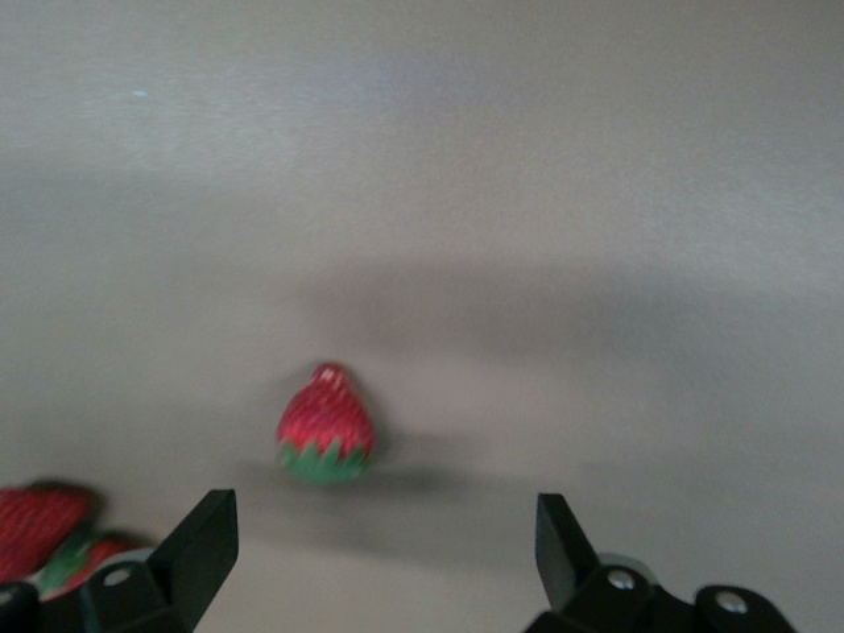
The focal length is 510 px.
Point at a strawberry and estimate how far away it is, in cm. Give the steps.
Location: (323, 435)
Opposite edges: (296, 474), (357, 396)
Span in the image = √((357 − 296)² + (474 − 396)²) = 99 px
True span ≈ 3.0 cm
Distance from the camera = focal length × true span / span in the image = 510 × 3.0 / 99 = 15.5 cm
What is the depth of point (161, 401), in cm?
17.3
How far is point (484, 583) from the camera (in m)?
0.188
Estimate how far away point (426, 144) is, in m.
0.156
